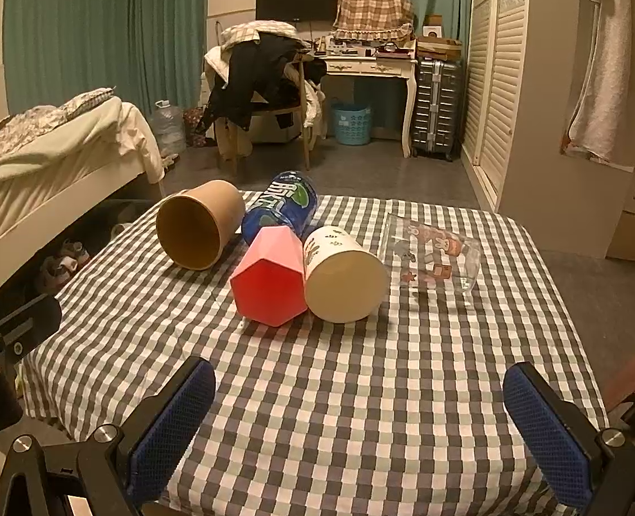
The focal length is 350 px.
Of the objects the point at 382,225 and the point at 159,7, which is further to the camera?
the point at 159,7

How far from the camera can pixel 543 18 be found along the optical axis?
798 mm

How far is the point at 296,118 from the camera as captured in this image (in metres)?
2.507

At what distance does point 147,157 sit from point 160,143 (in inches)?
47.09

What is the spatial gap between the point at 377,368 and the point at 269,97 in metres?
1.614

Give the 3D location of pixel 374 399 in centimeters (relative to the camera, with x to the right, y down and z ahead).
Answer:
(4.0, 10.4, 23.7)

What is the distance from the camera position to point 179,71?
9.539ft

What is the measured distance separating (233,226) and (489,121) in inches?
70.61

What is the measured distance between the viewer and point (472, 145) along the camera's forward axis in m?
1.956

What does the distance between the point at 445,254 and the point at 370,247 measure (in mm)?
121

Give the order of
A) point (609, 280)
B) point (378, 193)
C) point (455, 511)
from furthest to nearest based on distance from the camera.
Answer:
point (378, 193), point (609, 280), point (455, 511)

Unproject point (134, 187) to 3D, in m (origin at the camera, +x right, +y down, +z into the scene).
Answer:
(-1.010, -0.380, 1.684)

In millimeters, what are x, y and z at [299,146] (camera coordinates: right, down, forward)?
(-145, -831, 2505)

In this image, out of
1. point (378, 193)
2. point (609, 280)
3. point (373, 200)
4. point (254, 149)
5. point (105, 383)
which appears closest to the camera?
point (105, 383)

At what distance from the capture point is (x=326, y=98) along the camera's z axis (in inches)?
100.86

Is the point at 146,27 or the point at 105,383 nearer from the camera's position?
the point at 105,383

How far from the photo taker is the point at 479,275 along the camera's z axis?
35.8 cm

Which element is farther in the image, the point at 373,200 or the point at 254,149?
the point at 254,149

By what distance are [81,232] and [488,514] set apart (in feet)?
6.322

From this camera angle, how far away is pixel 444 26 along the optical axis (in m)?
2.077

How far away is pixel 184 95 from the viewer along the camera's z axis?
301.8 cm

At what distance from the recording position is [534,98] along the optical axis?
0.971 metres

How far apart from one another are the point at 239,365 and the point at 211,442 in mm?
72
